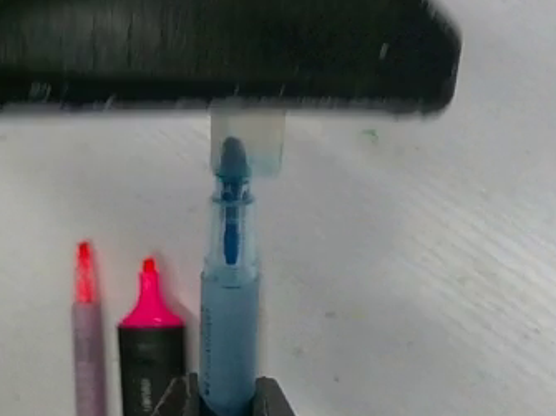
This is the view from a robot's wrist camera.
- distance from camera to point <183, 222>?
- 26.2 cm
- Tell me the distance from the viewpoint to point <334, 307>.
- 24.6 cm
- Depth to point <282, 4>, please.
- 8.9 cm
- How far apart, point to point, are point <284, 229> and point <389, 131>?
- 5.4 cm
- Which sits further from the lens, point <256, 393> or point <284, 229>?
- point <284, 229>
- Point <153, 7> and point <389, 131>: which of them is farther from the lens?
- point <389, 131>
